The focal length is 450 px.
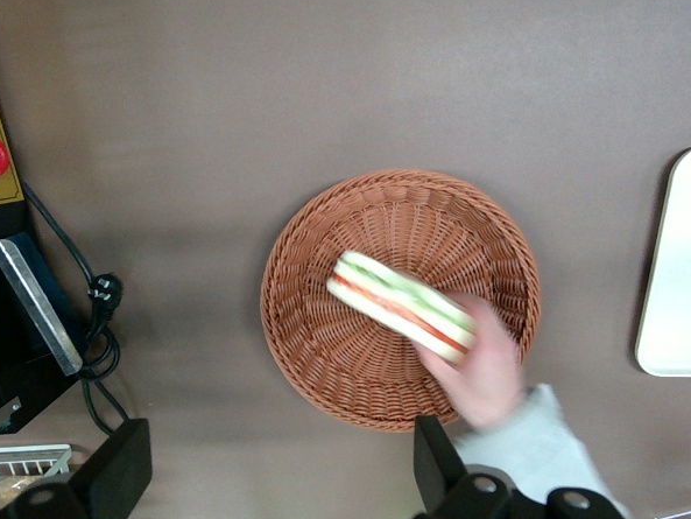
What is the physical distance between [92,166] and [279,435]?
40.0 centimetres

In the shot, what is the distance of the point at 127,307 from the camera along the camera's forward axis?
550 millimetres

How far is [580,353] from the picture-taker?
0.543 m

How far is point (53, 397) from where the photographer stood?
513 millimetres

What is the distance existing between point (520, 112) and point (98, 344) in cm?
56.7

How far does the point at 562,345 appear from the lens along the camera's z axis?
1.777 ft

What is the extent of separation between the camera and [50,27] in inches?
18.72

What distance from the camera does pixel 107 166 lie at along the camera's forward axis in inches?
19.99

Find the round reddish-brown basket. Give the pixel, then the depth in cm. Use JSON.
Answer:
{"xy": [337, 349], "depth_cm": 53.9}

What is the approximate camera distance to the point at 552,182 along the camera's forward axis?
1.620 ft

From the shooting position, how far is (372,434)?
0.582 metres

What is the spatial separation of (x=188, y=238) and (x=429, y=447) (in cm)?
45.5

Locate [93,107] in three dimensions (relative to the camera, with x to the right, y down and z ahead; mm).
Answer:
(-275, -165, 493)

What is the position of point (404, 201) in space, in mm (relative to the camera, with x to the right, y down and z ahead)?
(64, -62, 490)

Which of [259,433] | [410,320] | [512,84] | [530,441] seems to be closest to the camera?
[530,441]

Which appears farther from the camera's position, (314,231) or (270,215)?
(270,215)

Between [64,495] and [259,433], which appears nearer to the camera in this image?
[64,495]

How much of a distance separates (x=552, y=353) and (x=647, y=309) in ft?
0.374
